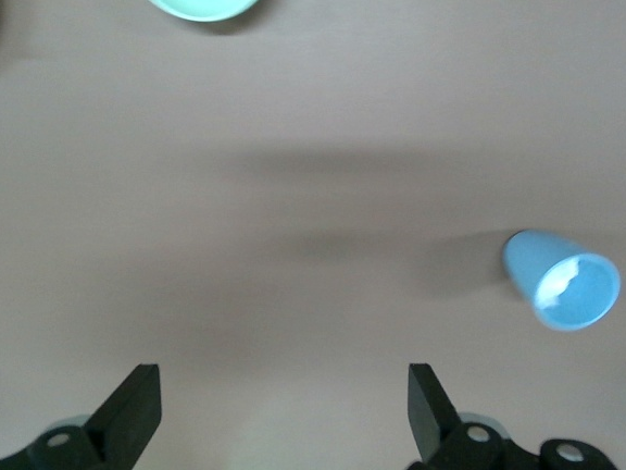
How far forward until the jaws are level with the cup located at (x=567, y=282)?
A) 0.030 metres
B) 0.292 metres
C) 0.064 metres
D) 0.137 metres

B)

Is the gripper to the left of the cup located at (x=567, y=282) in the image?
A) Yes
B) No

A)

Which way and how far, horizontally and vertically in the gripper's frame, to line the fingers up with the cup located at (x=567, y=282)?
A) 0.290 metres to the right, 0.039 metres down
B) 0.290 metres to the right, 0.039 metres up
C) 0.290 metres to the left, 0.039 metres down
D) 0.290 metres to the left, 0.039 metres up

A)

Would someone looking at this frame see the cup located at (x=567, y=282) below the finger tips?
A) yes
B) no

B)

